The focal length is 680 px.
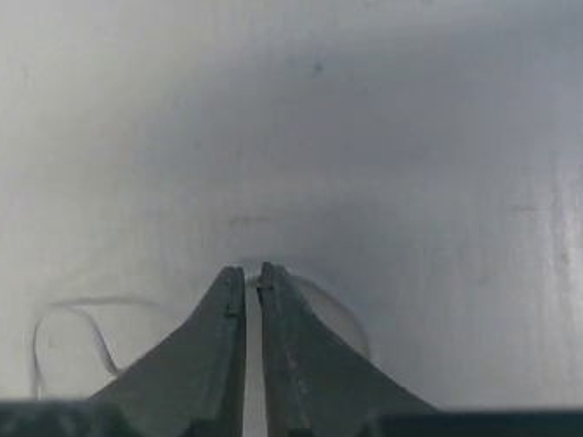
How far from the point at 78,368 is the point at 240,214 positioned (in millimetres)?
57

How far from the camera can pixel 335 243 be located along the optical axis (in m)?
0.150

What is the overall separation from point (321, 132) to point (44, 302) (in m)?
0.082

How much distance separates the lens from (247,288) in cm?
15.4

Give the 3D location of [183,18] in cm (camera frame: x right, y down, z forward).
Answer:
(-2.6, -4.8, 15.8)

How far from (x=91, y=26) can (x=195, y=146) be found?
0.041 m

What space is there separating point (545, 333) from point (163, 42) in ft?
0.350

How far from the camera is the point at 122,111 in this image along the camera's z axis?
16.2 cm

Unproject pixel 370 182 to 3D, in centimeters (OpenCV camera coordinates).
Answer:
(1.7, -0.8, 14.8)

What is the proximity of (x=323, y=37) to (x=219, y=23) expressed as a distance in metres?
0.025

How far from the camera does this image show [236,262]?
0.511 feet

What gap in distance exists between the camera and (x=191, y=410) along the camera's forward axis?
0.247 ft

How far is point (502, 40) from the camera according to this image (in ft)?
0.464

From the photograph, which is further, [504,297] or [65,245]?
[65,245]

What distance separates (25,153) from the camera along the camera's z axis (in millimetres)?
169

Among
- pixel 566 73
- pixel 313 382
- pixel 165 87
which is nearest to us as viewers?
pixel 313 382

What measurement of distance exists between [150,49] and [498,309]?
9.9 centimetres

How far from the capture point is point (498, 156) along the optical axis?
14.2cm

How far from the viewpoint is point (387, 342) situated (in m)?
0.148

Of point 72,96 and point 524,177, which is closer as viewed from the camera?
point 524,177

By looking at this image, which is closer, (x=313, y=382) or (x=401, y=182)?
(x=313, y=382)

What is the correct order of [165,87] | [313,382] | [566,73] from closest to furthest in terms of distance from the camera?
[313,382] < [566,73] < [165,87]

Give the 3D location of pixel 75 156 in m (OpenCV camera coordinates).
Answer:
(-0.054, -0.015, 0.165)
